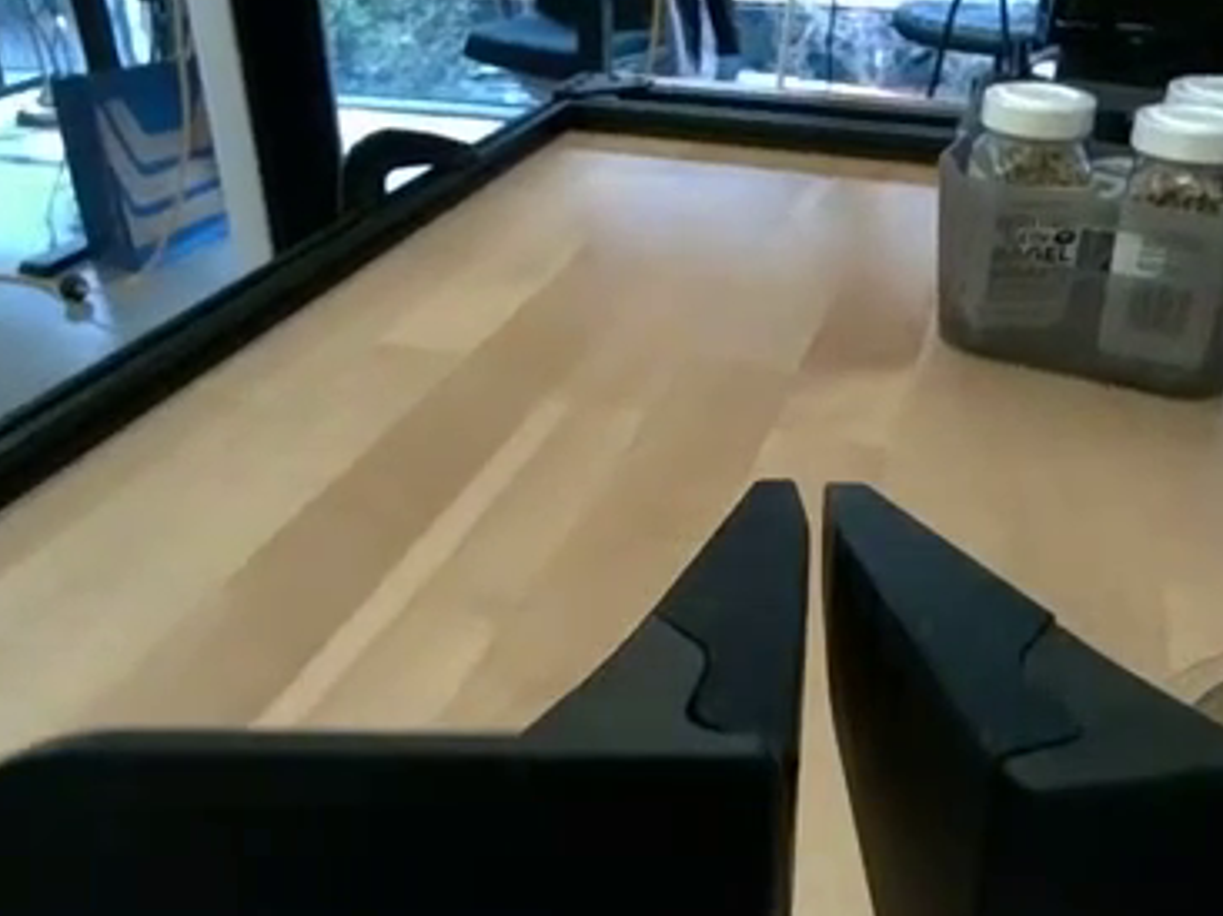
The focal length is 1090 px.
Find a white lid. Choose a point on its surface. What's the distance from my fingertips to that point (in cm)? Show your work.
Where the fingertips would meet: pixel (782, 534), depth: about 11.0 cm
White lid: pixel (1030, 111), depth: about 43.2 cm
Forward = object depth - fingertip depth = 43.2 - 11.0 = 32.2 cm
Right of the fingertips: about 12.9 cm
Down from the fingertips: about -11.2 cm
Straight-line distance = sqrt(forward^2 + right^2 + down^2) = sqrt(32.2^2 + 12.9^2 + (-11.2)^2) = 36.5 cm
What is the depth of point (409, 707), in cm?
29.4
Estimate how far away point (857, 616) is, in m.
0.084
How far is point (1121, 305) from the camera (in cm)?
44.0
